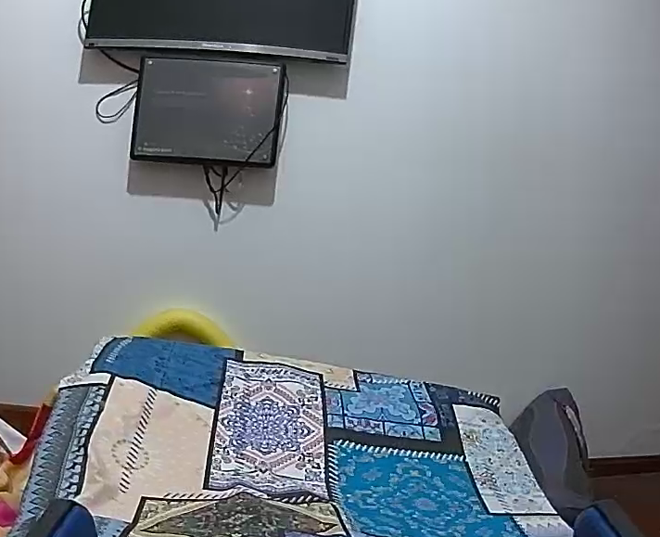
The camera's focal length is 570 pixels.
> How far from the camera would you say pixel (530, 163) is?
5.5 feet
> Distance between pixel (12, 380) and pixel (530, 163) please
5.7 feet
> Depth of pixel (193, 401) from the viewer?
2.8 feet
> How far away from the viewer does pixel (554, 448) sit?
5.2 feet
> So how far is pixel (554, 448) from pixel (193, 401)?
4.0 feet
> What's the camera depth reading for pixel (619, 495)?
5.8 feet
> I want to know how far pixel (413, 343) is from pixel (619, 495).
3.2 feet
